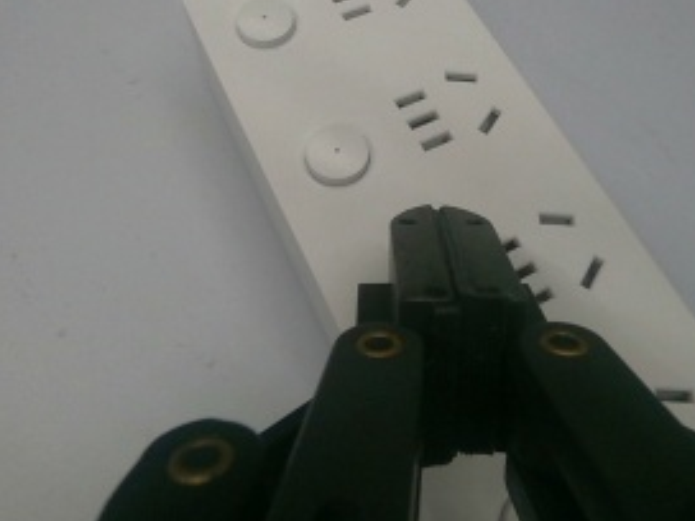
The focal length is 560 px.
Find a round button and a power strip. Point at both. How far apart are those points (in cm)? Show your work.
Round button: at (264, 19), depth ~ 13.6 cm
Power strip: at (392, 121), depth ~ 12.8 cm
Offset across the image ~ 4.1 cm
Depth offset = 13.6 - 12.8 = 0.8 cm
Total distance = sqrt(offset across the image**2 + depth offset**2) = sqrt(4.1**2 + 0.8**2) = 4.2 cm
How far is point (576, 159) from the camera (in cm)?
12.7
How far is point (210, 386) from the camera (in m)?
0.133
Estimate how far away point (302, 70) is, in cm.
13.2
